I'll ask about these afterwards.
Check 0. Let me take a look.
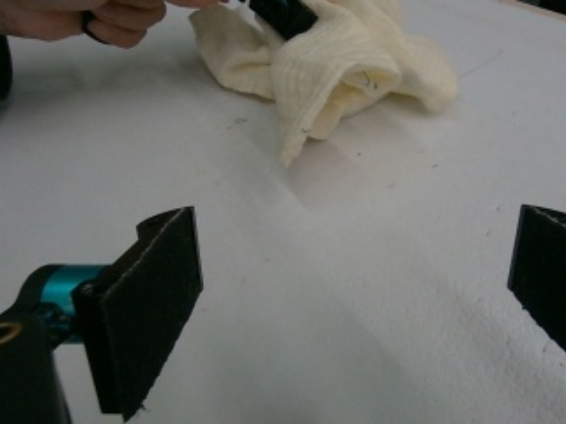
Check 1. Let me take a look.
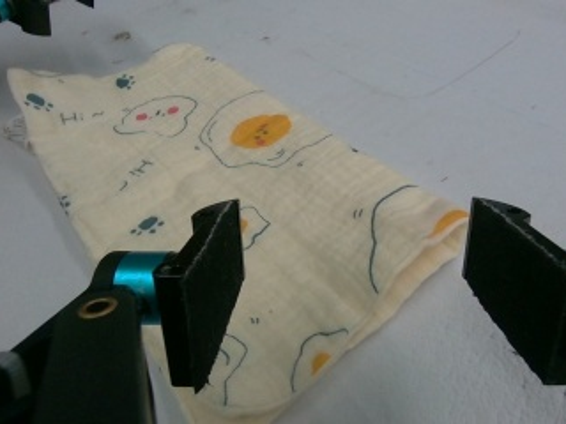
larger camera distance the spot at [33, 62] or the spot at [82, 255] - the spot at [33, 62]
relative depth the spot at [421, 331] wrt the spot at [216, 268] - 2.6 in
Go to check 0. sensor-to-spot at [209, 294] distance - 6.5 in
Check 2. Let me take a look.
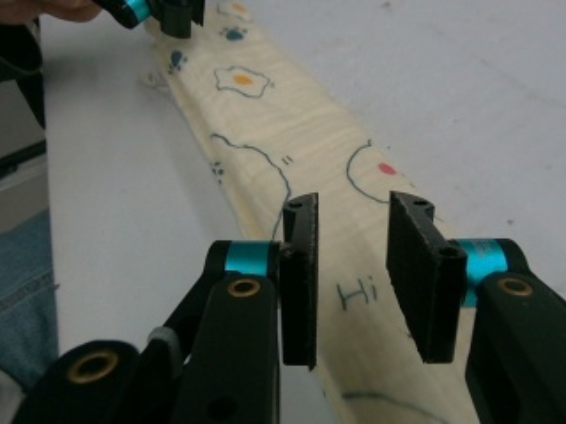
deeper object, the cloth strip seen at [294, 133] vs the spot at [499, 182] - the cloth strip seen at [294, 133]
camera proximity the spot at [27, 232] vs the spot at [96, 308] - the spot at [96, 308]
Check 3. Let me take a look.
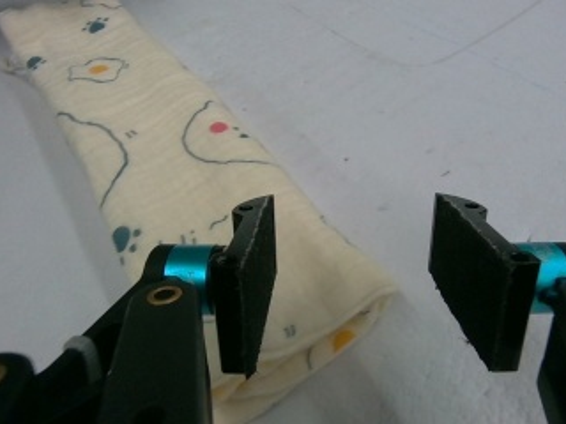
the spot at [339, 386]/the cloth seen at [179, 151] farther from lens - the cloth seen at [179, 151]
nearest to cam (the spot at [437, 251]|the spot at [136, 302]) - the spot at [136, 302]
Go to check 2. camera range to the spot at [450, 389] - 4.3 in
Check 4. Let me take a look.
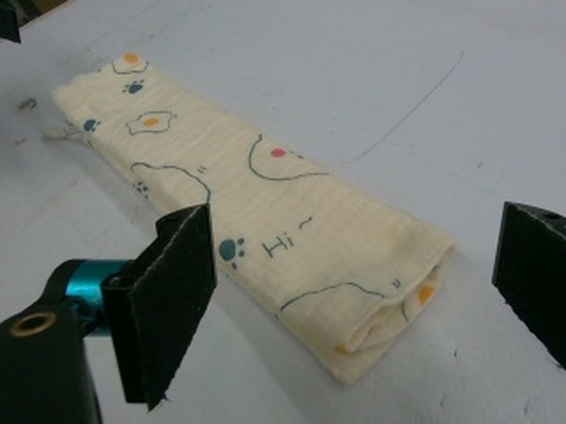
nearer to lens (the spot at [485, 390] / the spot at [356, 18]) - the spot at [485, 390]
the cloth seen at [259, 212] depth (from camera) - 7.2 in
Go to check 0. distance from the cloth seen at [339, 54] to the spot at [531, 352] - 6.7 in
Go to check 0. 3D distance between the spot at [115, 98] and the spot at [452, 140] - 9.1 in
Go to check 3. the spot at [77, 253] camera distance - 6.8 in
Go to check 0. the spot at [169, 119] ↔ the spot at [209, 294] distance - 5.6 in
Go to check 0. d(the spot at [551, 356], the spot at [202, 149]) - 7.9 in
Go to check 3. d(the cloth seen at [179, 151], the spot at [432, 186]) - 4.4 in
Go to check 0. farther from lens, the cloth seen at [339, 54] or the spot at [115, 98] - the spot at [115, 98]
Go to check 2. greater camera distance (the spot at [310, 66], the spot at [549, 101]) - the spot at [310, 66]
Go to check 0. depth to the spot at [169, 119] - 10.2 in
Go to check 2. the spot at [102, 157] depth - 9.9 in
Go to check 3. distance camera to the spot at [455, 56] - 8.1 in
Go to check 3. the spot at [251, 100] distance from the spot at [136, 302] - 6.5 in
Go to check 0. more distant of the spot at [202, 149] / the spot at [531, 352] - the spot at [202, 149]
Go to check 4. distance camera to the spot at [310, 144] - 9.2 in
